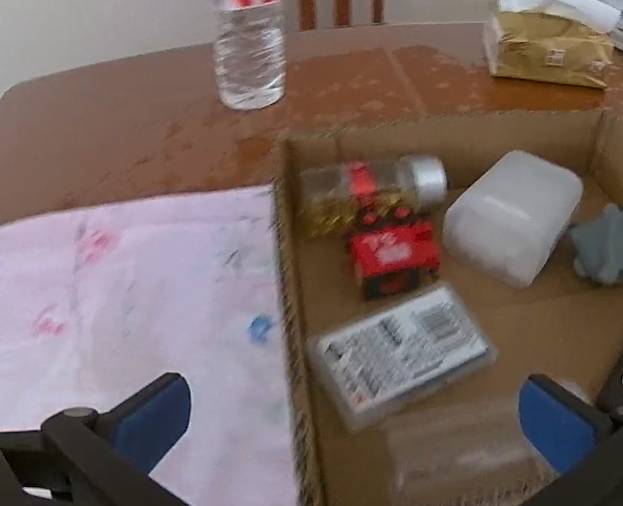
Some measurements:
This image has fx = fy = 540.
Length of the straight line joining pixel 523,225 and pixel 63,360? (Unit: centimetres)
28.8
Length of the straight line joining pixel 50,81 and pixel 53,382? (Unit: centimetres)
44.6
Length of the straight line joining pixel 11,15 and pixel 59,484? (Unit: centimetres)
136.8
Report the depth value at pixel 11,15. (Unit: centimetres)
108.5
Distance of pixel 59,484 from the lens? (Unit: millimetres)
88
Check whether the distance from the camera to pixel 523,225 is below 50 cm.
yes
